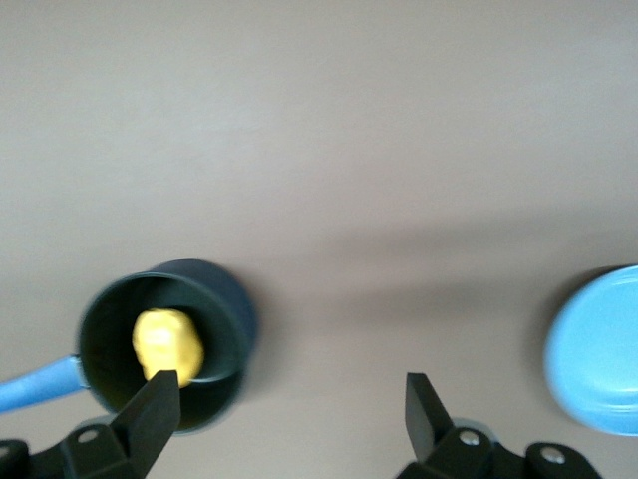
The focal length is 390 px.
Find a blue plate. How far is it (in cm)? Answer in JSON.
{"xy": [592, 339], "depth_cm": 42.9}
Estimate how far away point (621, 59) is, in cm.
39.0
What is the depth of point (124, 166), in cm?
43.4
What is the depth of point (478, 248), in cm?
42.8
